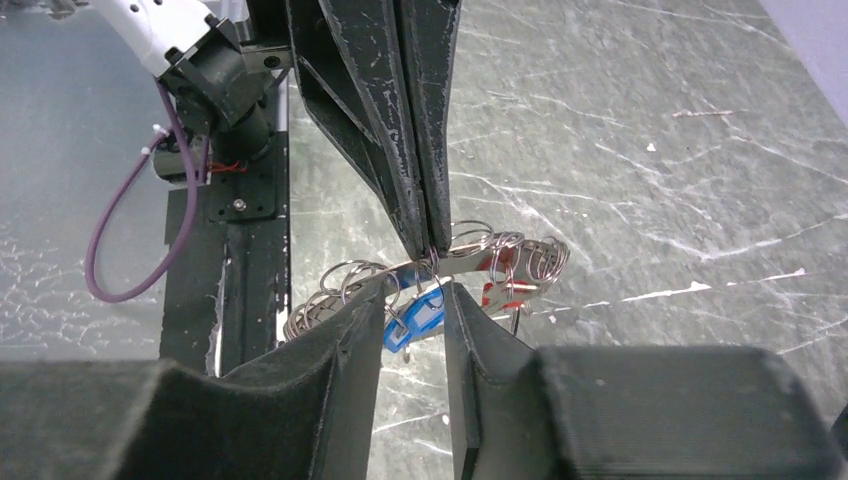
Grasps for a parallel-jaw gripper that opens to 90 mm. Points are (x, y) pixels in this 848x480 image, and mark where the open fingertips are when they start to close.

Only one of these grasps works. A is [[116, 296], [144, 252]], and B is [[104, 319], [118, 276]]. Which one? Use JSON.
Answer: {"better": "B", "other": "finger_hits_object"}

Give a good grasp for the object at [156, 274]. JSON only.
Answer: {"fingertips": [[125, 320], [133, 278]]}

